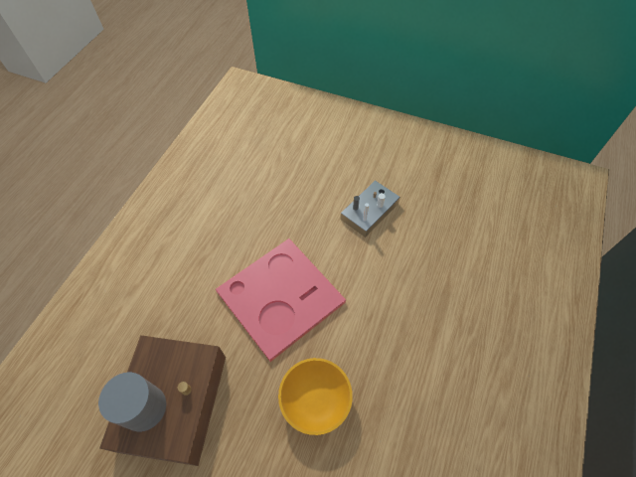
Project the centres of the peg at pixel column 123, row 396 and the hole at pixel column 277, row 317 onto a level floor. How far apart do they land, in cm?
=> about 18.1 cm
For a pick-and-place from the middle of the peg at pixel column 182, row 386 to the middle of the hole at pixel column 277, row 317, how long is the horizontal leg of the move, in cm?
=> about 13.7 cm
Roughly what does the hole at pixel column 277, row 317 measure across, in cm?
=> about 4.7 cm
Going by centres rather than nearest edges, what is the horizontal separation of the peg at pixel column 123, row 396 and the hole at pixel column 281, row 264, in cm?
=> about 24.0 cm
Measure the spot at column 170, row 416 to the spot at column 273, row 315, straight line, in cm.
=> about 17.2 cm
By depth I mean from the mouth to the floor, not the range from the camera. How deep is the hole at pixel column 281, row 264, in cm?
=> about 0.3 cm
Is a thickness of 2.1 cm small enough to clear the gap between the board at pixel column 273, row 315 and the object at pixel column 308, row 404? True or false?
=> true
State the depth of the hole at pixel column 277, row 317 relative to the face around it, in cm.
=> about 0.5 cm
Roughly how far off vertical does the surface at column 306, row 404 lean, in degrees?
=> about 90 deg
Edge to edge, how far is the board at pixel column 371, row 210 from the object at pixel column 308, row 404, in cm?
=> about 19.7 cm
